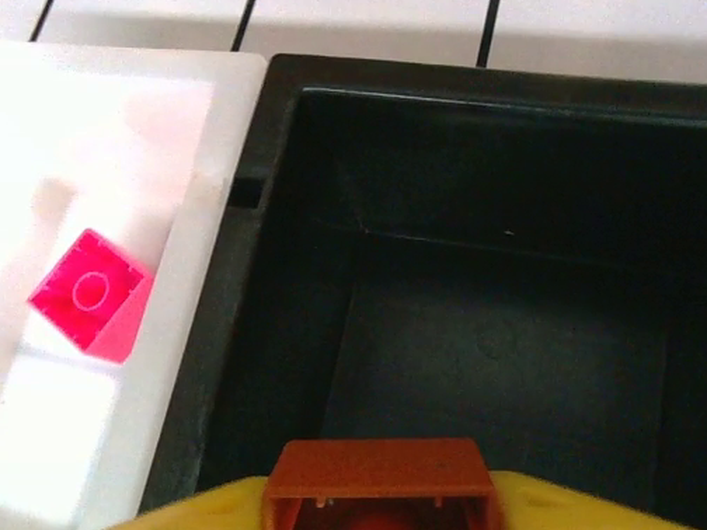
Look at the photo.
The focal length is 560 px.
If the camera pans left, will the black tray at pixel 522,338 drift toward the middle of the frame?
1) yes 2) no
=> 2)
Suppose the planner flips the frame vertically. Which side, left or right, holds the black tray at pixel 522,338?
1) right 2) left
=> 1)
